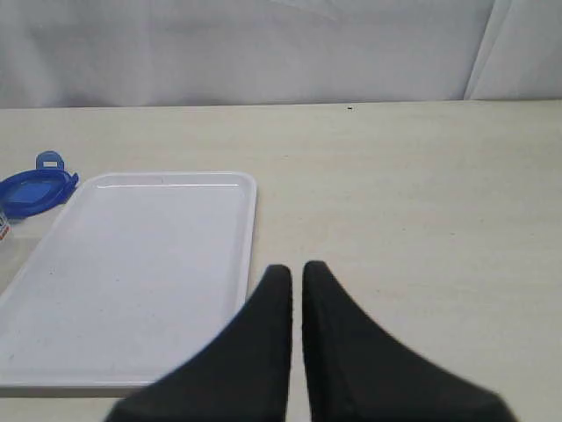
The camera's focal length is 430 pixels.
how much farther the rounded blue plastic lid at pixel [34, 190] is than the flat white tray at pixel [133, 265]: 3.7 in
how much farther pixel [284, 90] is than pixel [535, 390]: 15.5 in
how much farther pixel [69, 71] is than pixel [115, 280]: 11.6 in
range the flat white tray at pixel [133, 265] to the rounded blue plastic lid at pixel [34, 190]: 7.2 in
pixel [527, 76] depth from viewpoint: 26.0 in
